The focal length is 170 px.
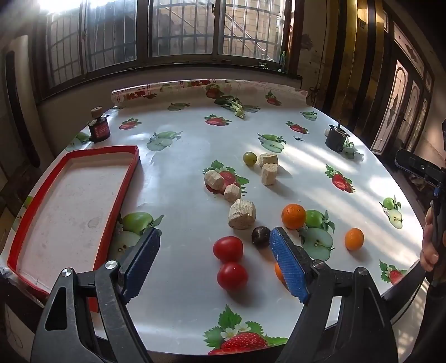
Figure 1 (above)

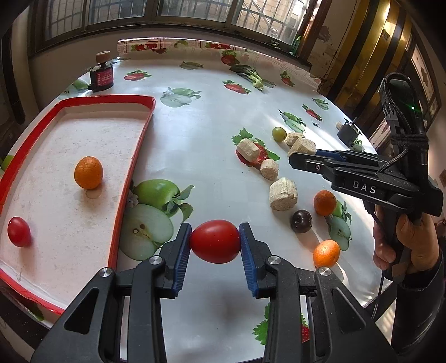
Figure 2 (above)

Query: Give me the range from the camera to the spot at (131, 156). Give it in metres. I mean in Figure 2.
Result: 0.196 metres.
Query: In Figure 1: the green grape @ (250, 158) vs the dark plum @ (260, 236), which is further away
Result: The green grape.
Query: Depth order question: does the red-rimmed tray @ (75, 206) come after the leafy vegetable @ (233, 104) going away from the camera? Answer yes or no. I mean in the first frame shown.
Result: No.
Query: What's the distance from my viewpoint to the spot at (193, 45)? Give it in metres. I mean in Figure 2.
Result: 0.432 metres.
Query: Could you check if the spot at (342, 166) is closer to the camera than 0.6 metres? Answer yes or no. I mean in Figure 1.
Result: Yes.
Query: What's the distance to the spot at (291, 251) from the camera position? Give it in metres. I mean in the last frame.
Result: 0.171 metres.
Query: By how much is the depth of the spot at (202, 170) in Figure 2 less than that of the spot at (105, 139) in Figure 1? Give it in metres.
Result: 0.190 metres.
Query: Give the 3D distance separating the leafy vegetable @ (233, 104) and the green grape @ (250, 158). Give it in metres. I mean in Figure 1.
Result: 0.328 metres.
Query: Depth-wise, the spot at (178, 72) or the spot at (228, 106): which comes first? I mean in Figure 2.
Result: The spot at (228, 106).
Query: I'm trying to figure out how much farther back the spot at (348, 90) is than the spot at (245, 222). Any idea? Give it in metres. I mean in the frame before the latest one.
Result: 0.704 metres.
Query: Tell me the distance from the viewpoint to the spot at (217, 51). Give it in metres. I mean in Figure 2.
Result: 0.501 metres.
